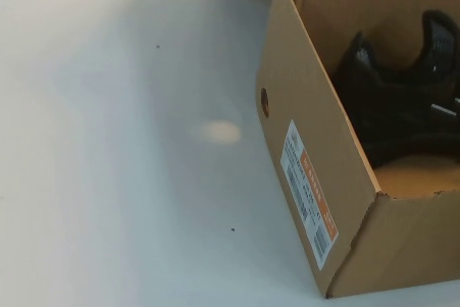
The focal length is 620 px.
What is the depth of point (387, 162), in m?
0.53
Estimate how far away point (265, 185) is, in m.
0.51
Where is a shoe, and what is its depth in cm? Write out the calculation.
Pixel: (454, 105)
Edges: (446, 14), (446, 155)
Span in the image = 155 − 14 = 141 px
Actual span ≈ 12.0 cm
Distance from the camera = focal length × actual span ÷ span in the image = 620 × 12.0 ÷ 141 = 52.8 cm
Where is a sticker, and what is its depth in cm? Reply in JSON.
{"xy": [316, 215], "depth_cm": 44.0}
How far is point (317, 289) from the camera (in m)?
0.46
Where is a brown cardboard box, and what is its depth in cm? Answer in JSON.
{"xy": [407, 224], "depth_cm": 38.4}
